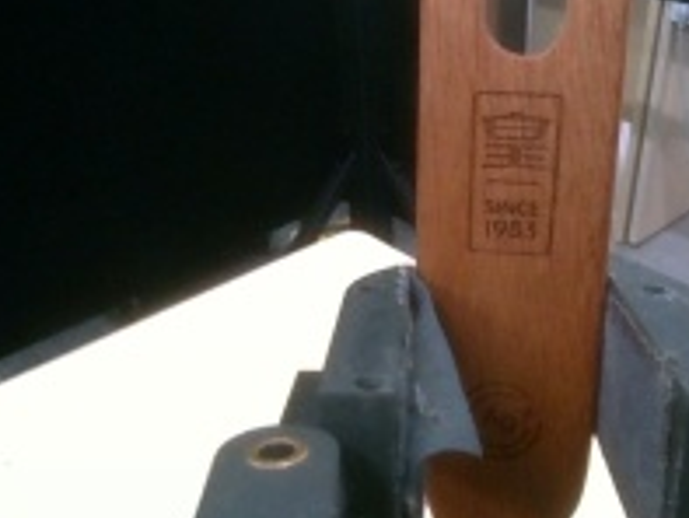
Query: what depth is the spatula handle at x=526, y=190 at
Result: I'd estimate 9.1 cm.
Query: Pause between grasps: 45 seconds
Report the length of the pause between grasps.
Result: 45 seconds
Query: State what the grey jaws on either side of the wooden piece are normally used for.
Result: Gripping and holding objects
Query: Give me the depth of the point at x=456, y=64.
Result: Maybe 9.1 cm.
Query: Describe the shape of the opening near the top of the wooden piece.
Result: A slot with a rounded end
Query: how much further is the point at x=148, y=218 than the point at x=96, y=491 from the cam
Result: By about 67.8 cm.
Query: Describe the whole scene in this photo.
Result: A flat brown wooden piece with dark printed markings stands upright between the grey jaws of a gripper. Behind it is a bright white surface, with a very dark area filling the upper left.
